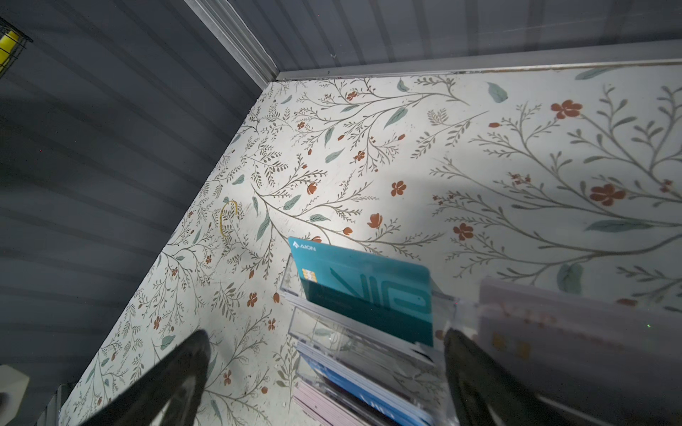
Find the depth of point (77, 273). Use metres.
approx. 0.437 m

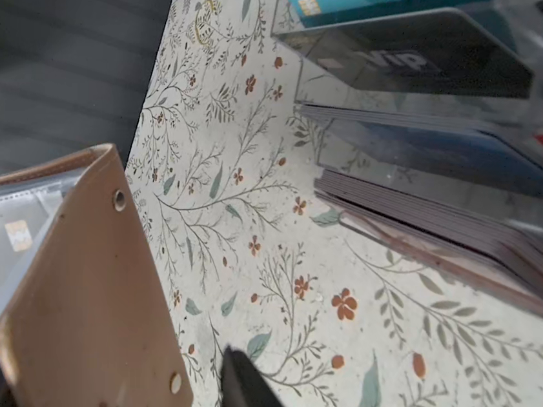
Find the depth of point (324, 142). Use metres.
approx. 0.317 m

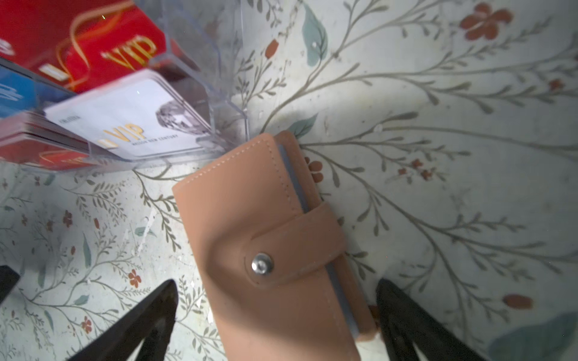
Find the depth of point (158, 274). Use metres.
approx. 0.153 m

